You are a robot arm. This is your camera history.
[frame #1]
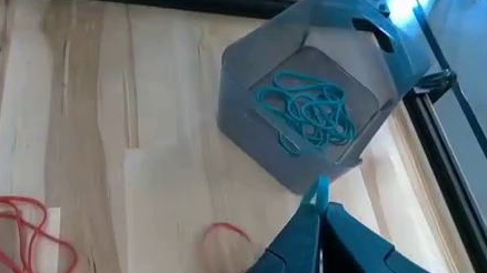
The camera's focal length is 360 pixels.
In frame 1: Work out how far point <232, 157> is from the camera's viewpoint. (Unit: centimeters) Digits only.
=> 33.2
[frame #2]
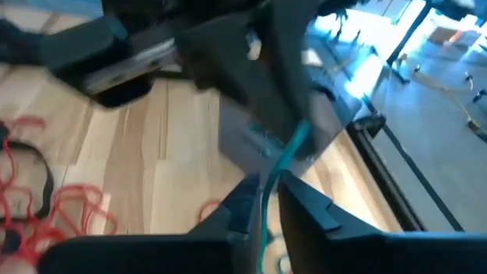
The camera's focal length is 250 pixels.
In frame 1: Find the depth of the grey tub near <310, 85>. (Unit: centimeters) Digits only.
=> 38.6
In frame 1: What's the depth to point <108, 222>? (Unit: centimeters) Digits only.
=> 27.9
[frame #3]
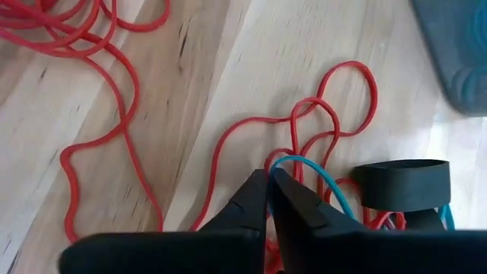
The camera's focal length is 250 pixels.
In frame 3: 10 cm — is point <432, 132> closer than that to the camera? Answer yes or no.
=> No.
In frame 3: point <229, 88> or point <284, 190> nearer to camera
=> point <284, 190>
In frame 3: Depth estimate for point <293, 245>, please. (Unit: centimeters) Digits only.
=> 7.0
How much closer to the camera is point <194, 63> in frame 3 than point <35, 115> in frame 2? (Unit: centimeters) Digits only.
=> 21.5
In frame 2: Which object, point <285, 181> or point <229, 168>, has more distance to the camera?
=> point <229, 168>
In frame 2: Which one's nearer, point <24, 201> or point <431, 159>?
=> point <24, 201>
